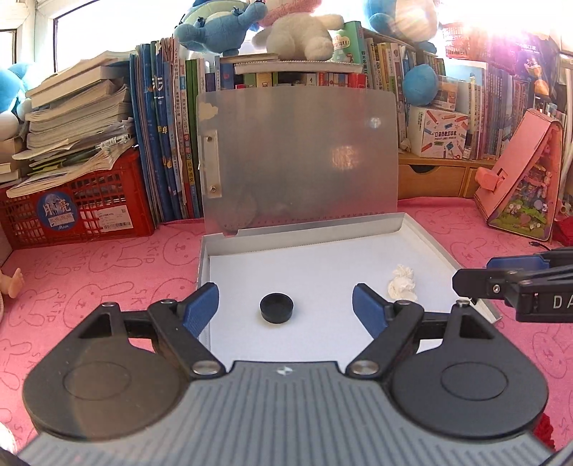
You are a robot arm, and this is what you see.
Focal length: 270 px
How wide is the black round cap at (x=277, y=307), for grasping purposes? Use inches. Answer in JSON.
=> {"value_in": 1.3}
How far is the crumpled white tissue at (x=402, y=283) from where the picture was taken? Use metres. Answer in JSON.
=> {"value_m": 0.274}
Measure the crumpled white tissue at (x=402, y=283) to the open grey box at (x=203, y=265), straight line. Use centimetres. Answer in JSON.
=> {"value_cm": 22.6}
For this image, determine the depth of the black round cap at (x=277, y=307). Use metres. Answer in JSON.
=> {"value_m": 0.262}
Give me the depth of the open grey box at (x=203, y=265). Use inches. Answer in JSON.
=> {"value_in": 11.7}
